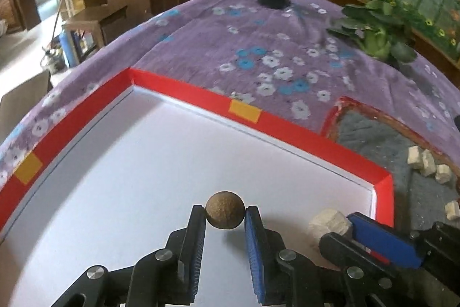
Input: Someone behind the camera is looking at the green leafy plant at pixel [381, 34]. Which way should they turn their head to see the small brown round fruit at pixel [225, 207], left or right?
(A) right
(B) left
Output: B
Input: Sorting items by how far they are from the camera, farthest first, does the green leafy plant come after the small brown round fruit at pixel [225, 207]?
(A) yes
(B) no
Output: B
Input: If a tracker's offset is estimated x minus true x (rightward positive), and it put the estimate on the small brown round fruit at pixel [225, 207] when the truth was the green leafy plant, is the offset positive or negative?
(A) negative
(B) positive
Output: A
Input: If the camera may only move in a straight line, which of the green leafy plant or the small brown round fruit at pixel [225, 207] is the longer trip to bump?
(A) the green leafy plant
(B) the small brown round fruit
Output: A
